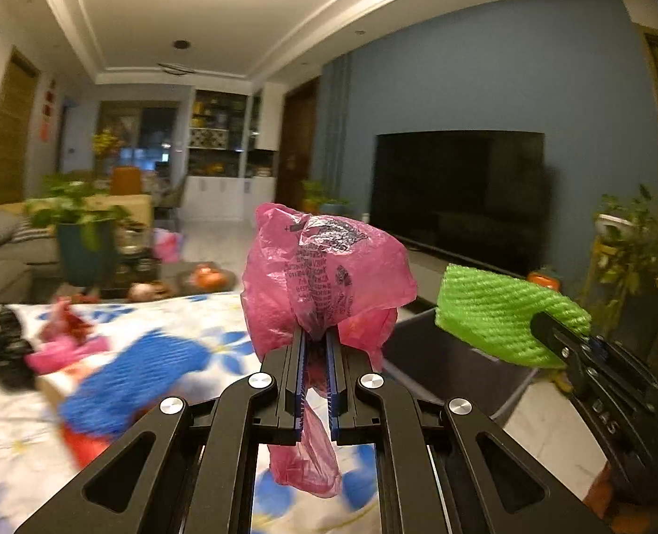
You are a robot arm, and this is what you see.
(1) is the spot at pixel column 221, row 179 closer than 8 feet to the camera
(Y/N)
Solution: N
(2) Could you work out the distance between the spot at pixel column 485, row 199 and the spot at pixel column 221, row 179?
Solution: Somewhere around 13.9 feet.
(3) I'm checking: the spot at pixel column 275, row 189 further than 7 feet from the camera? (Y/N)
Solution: Y
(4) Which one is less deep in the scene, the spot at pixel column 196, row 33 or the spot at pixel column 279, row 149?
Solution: The spot at pixel column 196, row 33 sits closer.
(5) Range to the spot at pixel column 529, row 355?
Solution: Roughly 0.5 feet.
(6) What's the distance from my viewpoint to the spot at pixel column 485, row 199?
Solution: The depth is 5.0 feet.
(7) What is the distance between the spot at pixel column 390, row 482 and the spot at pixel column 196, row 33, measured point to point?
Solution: About 13.2 feet apart.
